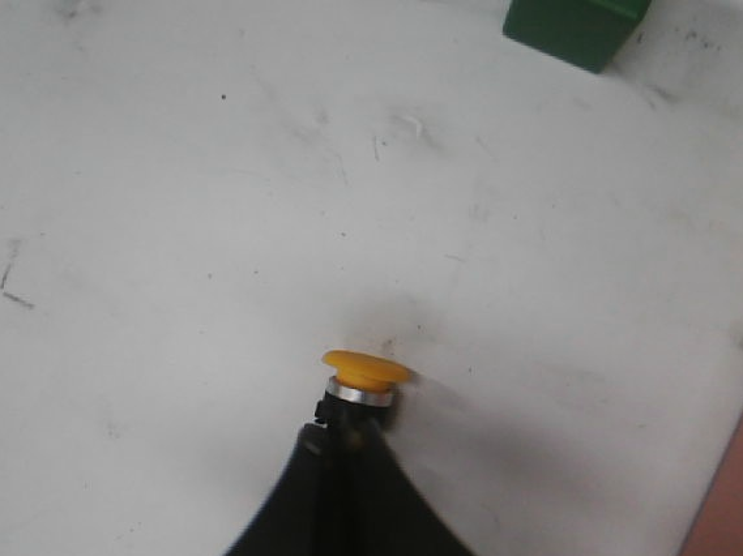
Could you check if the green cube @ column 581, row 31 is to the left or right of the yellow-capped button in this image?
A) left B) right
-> B
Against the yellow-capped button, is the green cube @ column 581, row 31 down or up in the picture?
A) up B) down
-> A
